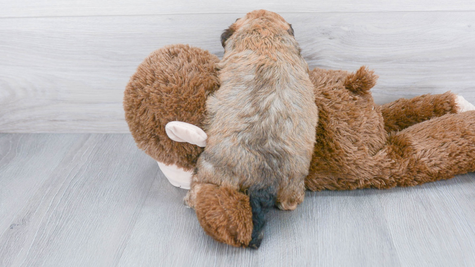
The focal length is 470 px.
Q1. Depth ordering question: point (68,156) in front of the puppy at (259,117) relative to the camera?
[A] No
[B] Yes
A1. A

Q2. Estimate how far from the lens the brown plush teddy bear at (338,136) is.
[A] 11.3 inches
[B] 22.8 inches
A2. B

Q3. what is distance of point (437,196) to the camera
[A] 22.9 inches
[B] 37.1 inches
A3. A

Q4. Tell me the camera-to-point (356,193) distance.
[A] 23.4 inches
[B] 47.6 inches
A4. A

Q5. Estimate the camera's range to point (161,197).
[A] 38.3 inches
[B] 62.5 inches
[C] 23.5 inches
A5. C

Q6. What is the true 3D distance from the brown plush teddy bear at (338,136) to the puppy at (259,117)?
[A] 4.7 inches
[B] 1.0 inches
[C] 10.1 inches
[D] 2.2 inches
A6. A

